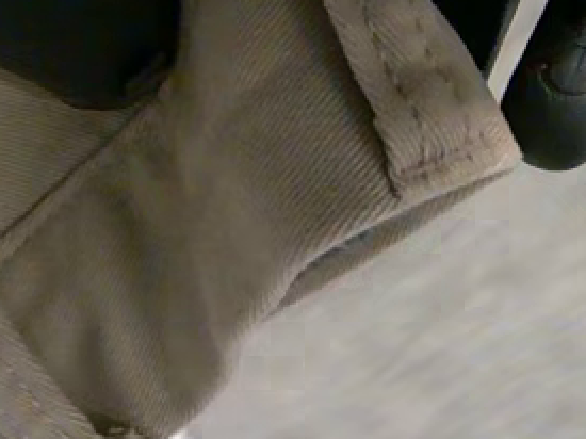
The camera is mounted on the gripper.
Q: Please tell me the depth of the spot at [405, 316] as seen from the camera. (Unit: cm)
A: 63.1 cm
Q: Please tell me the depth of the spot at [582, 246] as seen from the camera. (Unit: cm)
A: 58.5 cm
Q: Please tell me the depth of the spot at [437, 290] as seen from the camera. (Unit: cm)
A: 62.3 cm
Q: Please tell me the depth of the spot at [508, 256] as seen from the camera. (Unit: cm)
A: 60.5 cm
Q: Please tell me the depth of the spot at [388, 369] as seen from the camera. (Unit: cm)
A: 63.4 cm
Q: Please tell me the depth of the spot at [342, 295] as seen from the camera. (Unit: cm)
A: 64.9 cm
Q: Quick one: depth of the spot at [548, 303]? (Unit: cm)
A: 59.3 cm
